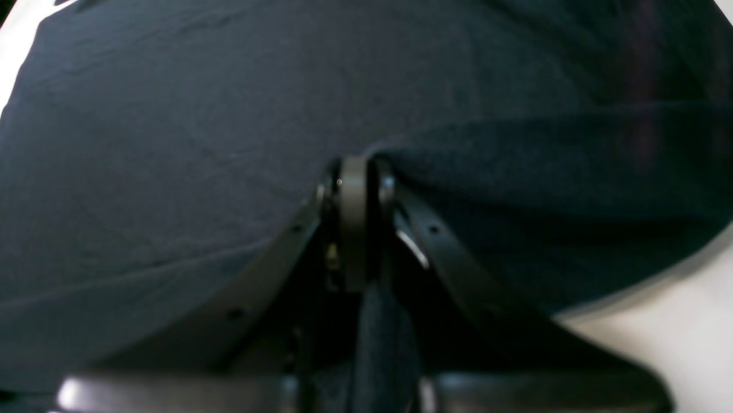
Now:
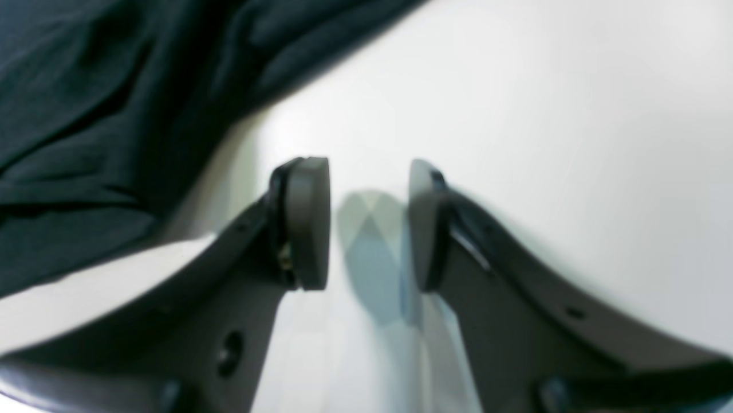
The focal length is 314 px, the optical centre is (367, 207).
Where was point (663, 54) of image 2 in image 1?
out of view
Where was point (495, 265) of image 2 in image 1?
on the gripper
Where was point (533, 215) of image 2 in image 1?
out of view
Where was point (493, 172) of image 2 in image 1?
out of view
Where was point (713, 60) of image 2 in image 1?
out of view
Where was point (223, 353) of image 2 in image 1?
on the gripper
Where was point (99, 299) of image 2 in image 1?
out of view
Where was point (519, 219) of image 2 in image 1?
out of view
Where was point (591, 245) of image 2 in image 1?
out of view
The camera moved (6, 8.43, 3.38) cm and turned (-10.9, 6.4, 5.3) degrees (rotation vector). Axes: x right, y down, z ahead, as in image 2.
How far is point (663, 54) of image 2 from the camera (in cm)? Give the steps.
In image 1: out of view, so can't triangulate
Depth by eye ≈ 11.6 cm
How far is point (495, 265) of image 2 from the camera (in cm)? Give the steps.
In image 1: it moves with the camera, so can't triangulate
Depth by eye ≈ 6.7 cm
